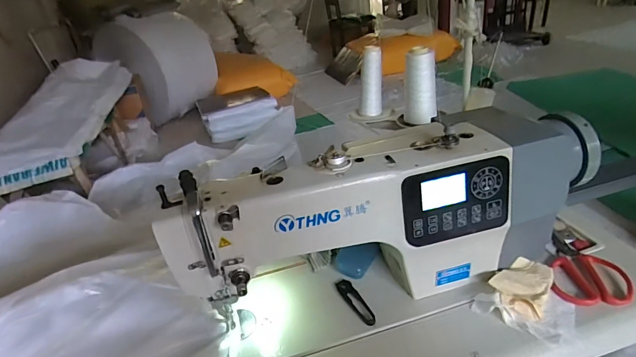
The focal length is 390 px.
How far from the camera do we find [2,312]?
1.734 feet

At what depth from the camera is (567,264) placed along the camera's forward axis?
61.1 centimetres

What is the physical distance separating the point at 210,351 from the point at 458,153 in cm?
42.9

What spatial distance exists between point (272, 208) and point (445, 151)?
238 mm

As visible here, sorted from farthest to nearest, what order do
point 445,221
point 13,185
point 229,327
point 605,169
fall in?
point 605,169 > point 13,185 > point 229,327 > point 445,221

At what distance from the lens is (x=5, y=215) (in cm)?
133.9

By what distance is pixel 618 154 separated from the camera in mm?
2035

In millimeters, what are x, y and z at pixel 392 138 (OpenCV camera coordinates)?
(107, -58, 567)

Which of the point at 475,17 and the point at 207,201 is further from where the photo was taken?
the point at 475,17

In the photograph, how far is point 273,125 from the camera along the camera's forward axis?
2065 mm

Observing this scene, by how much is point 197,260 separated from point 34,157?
6.123 ft

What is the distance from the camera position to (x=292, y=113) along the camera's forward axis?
88.37 inches

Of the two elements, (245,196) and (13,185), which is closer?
(245,196)

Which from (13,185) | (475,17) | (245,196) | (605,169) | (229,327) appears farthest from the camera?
(605,169)

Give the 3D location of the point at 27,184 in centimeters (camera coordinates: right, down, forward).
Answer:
(-142.4, 2.9, 191.5)

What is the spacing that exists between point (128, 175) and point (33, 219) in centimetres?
80.9

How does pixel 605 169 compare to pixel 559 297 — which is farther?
pixel 605 169

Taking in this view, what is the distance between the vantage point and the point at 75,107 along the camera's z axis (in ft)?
7.678

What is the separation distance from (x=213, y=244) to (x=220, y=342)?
6.80 inches

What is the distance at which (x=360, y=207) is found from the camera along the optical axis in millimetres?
496

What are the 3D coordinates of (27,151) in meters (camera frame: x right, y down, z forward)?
(-1.386, -0.127, 1.864)

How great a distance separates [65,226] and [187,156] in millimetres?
1005

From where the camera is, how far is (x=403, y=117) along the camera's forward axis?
3.100 feet
